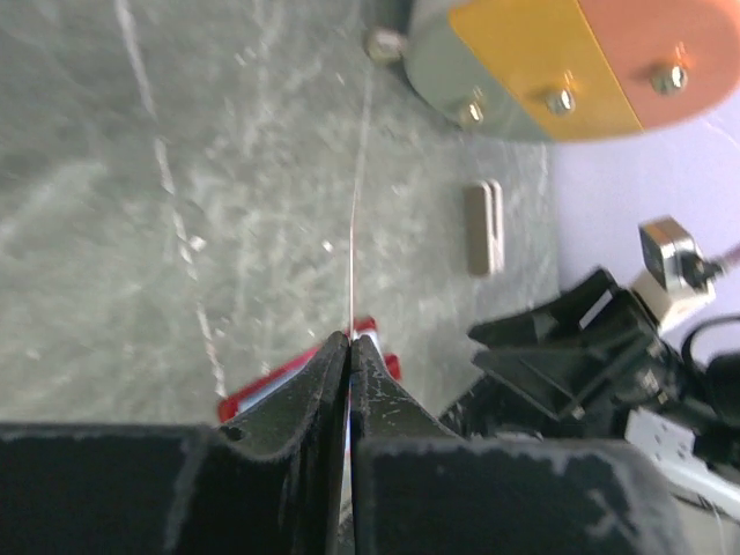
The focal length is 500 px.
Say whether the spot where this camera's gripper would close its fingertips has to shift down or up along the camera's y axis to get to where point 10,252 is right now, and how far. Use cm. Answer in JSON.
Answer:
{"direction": "up", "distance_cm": 3.0}

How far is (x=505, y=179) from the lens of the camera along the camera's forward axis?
620mm

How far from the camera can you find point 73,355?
258 millimetres

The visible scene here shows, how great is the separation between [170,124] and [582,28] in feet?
0.84

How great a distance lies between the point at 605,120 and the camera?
0.42 m

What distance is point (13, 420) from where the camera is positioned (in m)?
0.24

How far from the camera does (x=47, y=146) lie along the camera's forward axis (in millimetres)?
242

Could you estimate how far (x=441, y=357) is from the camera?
21.13 inches

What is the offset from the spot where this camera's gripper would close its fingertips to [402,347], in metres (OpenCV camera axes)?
(0.038, 0.049, 0.331)

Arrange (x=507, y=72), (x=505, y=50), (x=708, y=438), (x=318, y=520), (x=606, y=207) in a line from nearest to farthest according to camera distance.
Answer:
(x=318, y=520) → (x=505, y=50) → (x=507, y=72) → (x=708, y=438) → (x=606, y=207)

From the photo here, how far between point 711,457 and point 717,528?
55.0 centimetres

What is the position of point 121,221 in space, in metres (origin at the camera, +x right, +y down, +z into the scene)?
(-0.135, -0.031, 0.272)

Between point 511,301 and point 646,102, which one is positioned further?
point 511,301

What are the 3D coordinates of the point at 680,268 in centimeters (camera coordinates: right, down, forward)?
(21.5, -0.6, 34.2)

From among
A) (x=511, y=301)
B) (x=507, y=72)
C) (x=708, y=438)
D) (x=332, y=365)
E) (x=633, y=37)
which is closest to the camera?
(x=332, y=365)

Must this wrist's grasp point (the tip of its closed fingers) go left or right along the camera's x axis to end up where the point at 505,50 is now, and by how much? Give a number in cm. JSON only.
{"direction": "right", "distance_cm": 10.1}

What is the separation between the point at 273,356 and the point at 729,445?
367mm

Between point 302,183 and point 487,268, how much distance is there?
0.851 ft

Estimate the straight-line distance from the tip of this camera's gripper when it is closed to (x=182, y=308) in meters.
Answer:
0.19

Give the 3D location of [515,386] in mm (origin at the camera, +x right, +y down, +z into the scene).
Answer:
(113, 85, 388)

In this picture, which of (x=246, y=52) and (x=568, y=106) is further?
(x=568, y=106)

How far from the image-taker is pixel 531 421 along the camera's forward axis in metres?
0.59

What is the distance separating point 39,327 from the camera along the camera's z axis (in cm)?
24.6

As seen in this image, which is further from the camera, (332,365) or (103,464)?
(332,365)

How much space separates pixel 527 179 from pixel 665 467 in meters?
0.38

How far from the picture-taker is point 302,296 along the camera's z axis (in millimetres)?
377

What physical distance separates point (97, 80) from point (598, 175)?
0.70 m
